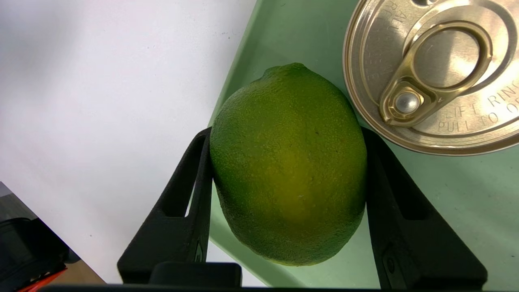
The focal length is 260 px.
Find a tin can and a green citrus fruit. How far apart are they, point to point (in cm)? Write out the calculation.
Tin can: pixel (438, 73), depth ~ 8.2 cm
Green citrus fruit: pixel (288, 162), depth ~ 8.6 cm
Gap across the image ~ 5.5 cm
Depth gap = 8.6 - 8.2 = 0.4 cm
Distance = sqrt(gap across the image**2 + depth gap**2) = sqrt(5.5**2 + 0.4**2) = 5.5 cm
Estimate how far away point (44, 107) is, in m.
0.239
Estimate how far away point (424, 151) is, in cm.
8.9
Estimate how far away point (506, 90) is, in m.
0.076
